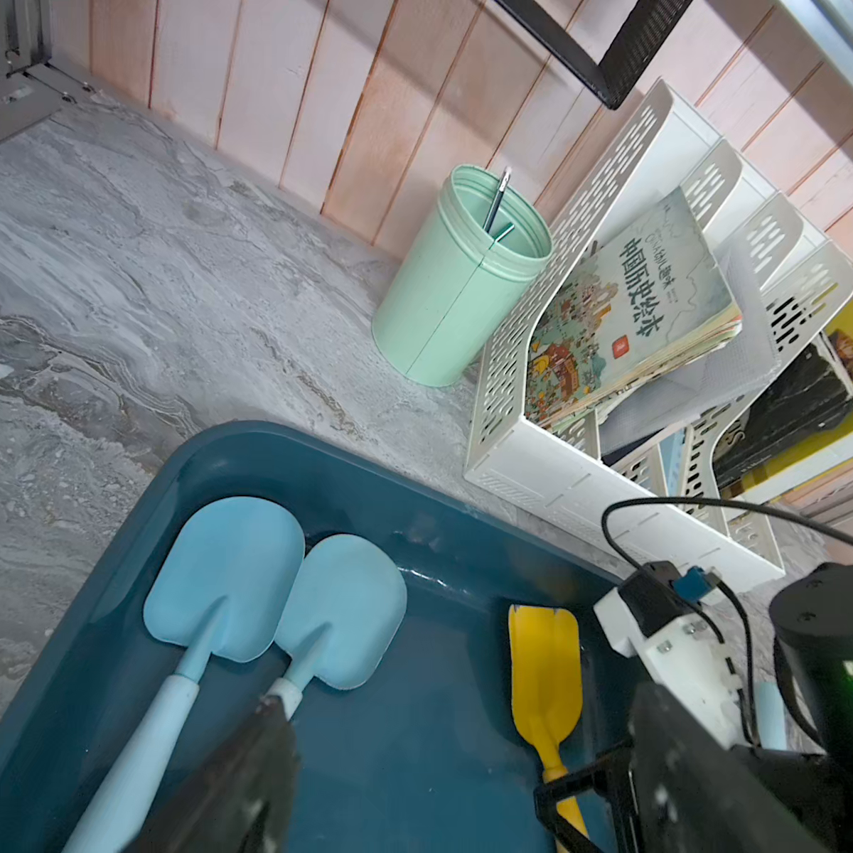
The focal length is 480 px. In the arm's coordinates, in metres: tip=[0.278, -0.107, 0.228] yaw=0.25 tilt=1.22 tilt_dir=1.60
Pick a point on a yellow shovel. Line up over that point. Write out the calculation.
Yellow shovel: at (544, 635)
Where the gripper would land: (243, 799)
Gap right in the picture ≈ 0.180 m
Gap up in the picture ≈ 0.098 m
Picture right, in the arm's axes = (cos(yaw), sin(yaw)) = (cos(0.25), sin(0.25)) = (0.969, 0.247)
Picture up, in the arm's axes = (-sin(yaw), cos(yaw)) = (-0.247, 0.969)
Move = gap right * picture right + gap up * picture up = 0.180 * (0.969, 0.247) + 0.098 * (-0.247, 0.969) = (0.150, 0.139) m
Goal = tip + move = (0.278, -0.107) + (0.150, 0.139) = (0.428, 0.032) m
Length of the move = sqrt(0.150^2 + 0.139^2) = 0.205 m
Already lined up (within 0.02 m)? 0.205 >= 0.02, so no
